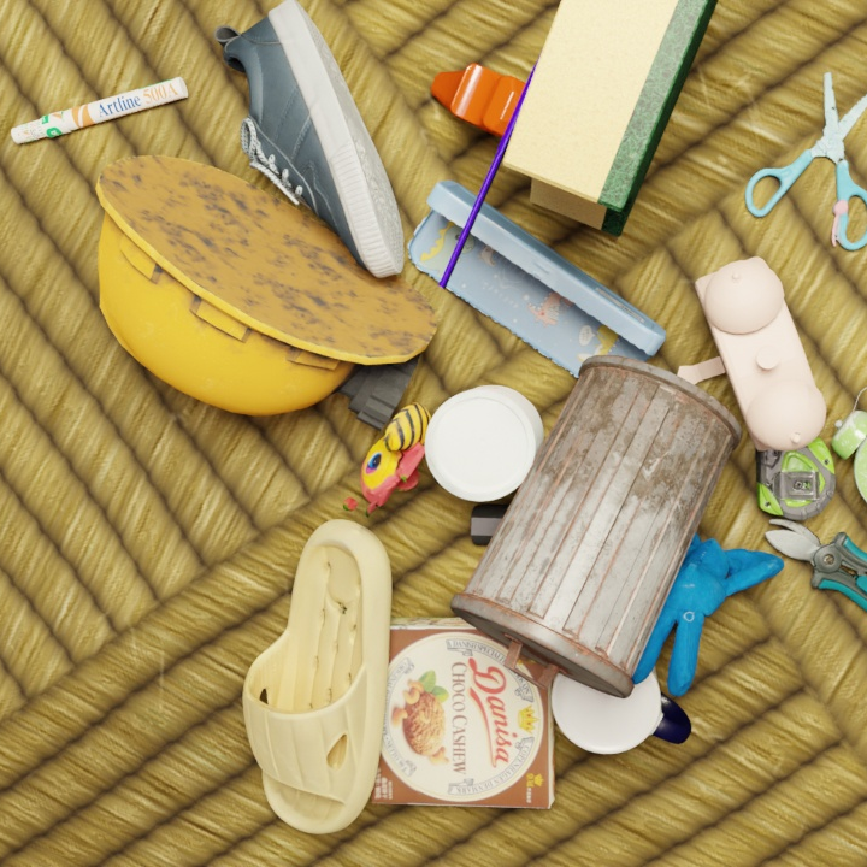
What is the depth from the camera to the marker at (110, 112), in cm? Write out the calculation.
Edges: (11, 136), (186, 87)
Actual span parallel to the image plane ≈ 14.6 cm
Span in pixels = √((186 - 11)² + (136 - 87)²) = 182 px
Focal length ≈ 1100 px
Depth = focal length · actual span / span in pixels = 1100 · 14.6 / 182 = 88.2 cm
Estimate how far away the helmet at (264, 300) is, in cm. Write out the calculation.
Edges: (96, 183), (426, 348)
Actual span parallel to the image plane ≈ 27.2 cm
Span in pixels = √((426 - 96)² + (348 - 183)²) = 369 px
Depth = focal length · actual span / span in pixels = 1100 · 27.2 / 369 = 81.1 cm
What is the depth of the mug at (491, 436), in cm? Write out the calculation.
Edges: (424, 440), (542, 440)
Actual span parallel to the image plane ≈ 8.9 cm
Span in pixels = 542 - 424 = 118 px
Depth = focal length · actual span / span in pixels = 1100 · 8.9 / 118 = 83.0 cm
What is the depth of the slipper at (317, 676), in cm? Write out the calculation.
Edges: (331, 520), (301, 830)
Actual span parallel to the image plane ≈ 23.9 cm
Span in pixels = √((331 - 301)² + (830 - 520)²) = 311 px
Depth = focal length · actual span / span in pixels = 1100 · 23.9 / 311 = 84.5 cm
